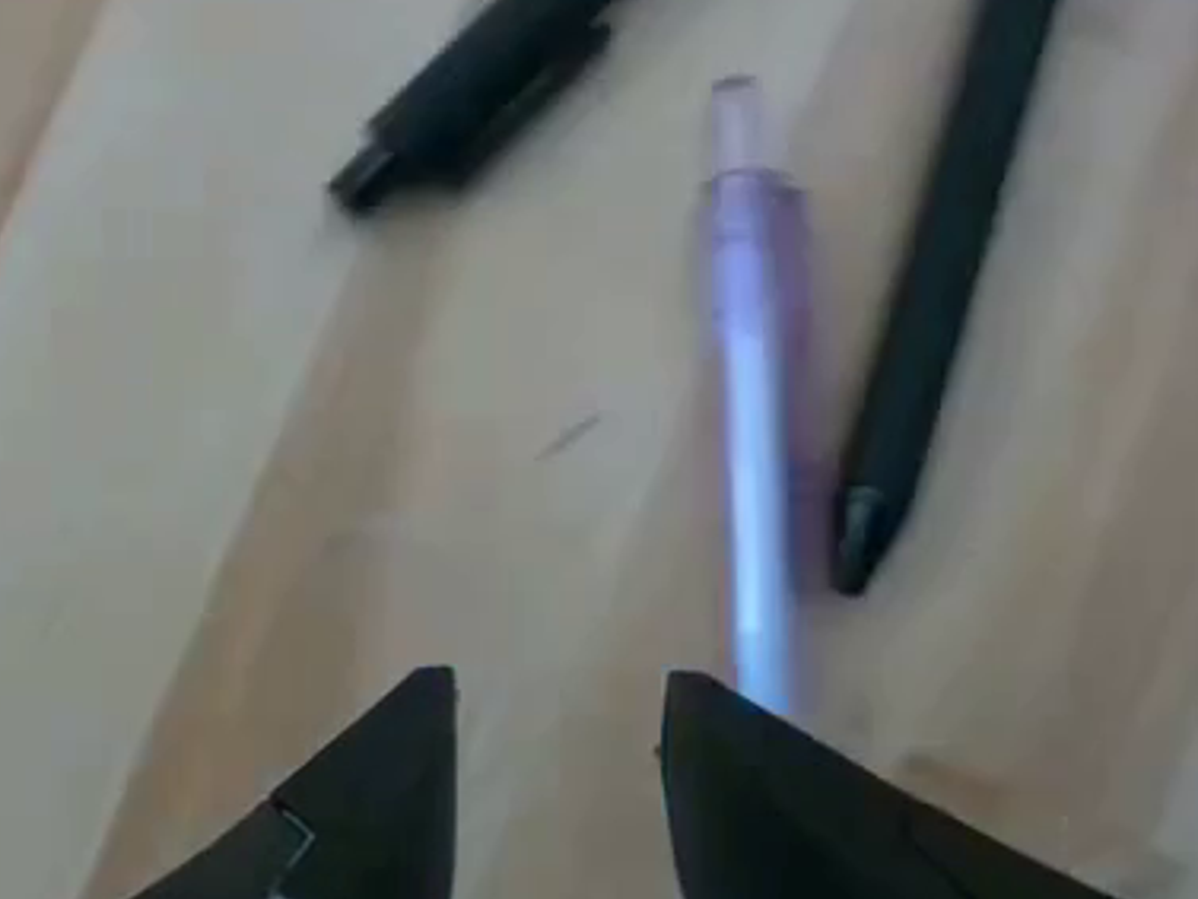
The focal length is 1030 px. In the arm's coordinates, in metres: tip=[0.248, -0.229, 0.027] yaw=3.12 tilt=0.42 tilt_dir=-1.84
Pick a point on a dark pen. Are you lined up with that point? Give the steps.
Dark pen: pixel (525, 49)
Going straight down, the gripper lands at: (525, 693)
Offset right in the picture ≈ -0.001 m
Offset up in the picture ≈ 0.081 m
Picture right, in the arm's axes = (cos(yaw), sin(yaw)) = (cos(3.12), sin(3.12)) = (-1.000, 0.022)
Picture up, in the arm's axes = (-sin(yaw), cos(yaw)) = (-0.022, -1.000)
Move = offset right · picture right + offset up · picture up = -0.001 · (-1.000, 0.022) + 0.081 · (-0.022, -1.000) = (-0.001, -0.081) m
Target = tip + move = (0.248, -0.229) + (-0.001, -0.081) = (0.247, -0.310) m
Distance to move = √((-0.001)² + (-0.081)²) = 0.081 m
Lined up (within 0.02 m)? 0.081 ≥ 0.02, so no
